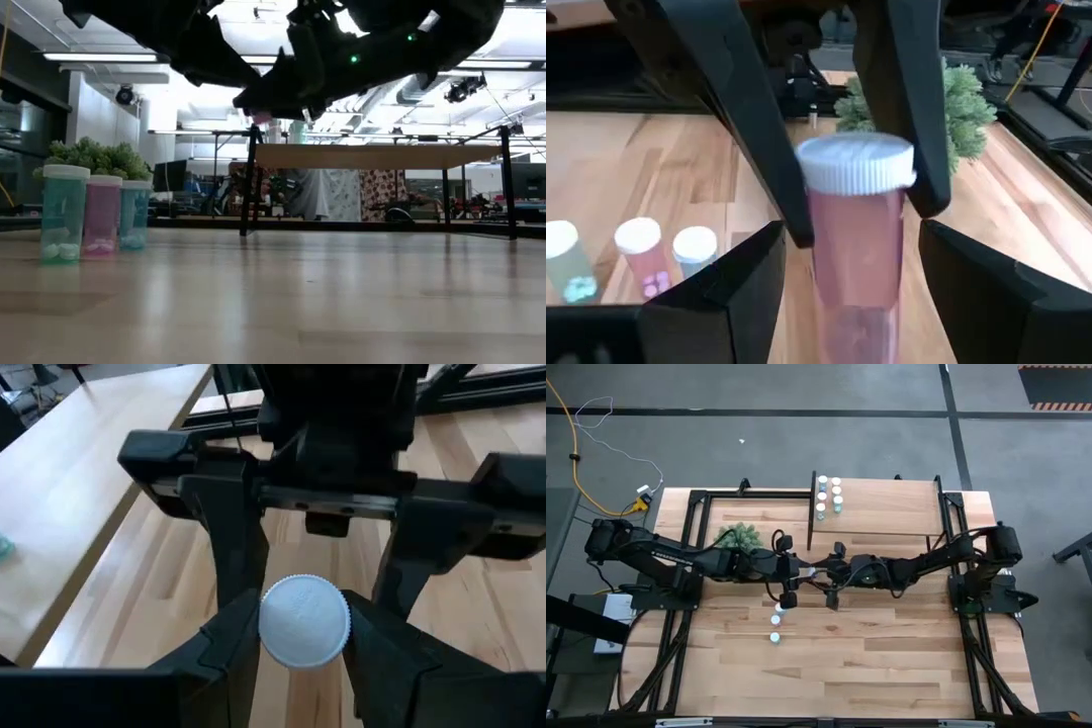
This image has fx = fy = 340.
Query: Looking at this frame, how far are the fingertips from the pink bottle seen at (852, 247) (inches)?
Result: Distance is 0.9 in.
